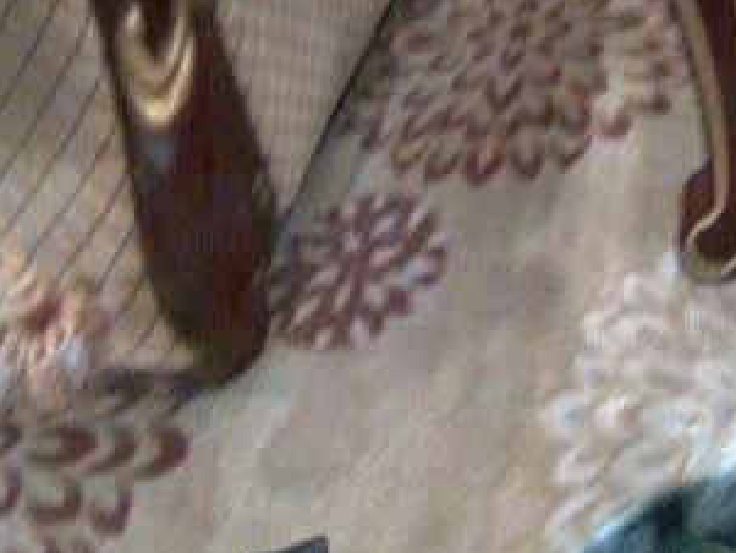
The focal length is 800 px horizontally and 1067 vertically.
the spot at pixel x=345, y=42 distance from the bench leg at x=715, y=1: 551 millimeters
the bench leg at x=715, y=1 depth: 595 millimeters
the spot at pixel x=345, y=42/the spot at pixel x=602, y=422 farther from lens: the spot at pixel x=345, y=42
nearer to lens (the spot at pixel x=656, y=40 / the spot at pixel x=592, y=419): the spot at pixel x=592, y=419
